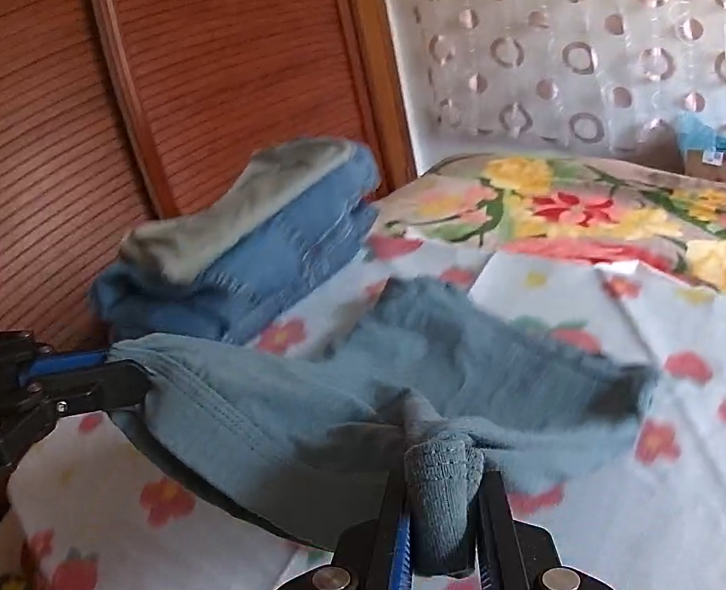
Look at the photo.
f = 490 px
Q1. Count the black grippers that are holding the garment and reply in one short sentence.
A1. Two black grippers are holding the garment.

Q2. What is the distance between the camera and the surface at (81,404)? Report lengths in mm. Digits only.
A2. 169

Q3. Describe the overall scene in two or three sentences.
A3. Black grippers hold a blue-grey garment above a white sheet with red flowers. A pile of clothes sits to the left in front of reddish-brown wooden panels, and a colorful floral cover lies behind. The pale back wall is covered by a pattern of circles and dots.

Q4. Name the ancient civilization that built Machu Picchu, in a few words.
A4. The Inca civilization

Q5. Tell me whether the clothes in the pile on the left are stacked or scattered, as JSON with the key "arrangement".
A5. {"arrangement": "stacked"}

